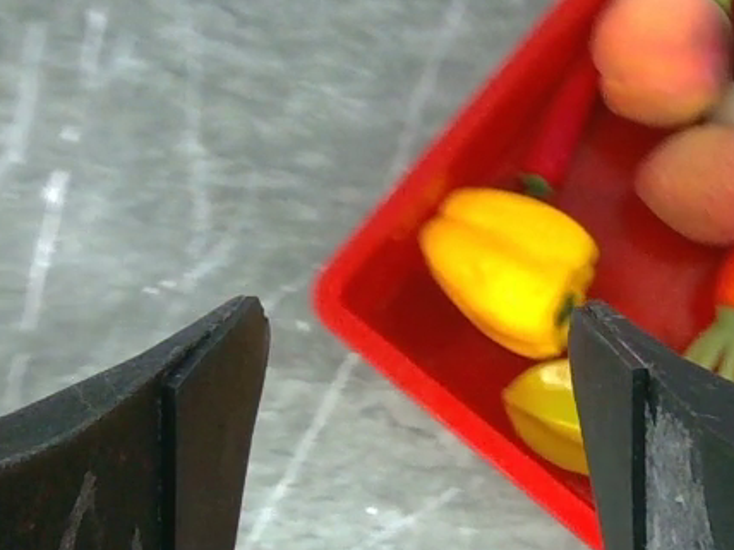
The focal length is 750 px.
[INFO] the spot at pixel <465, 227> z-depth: 0.380 m
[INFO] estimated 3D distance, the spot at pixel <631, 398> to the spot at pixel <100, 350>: 0.399 m
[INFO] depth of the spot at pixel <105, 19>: 0.498 m
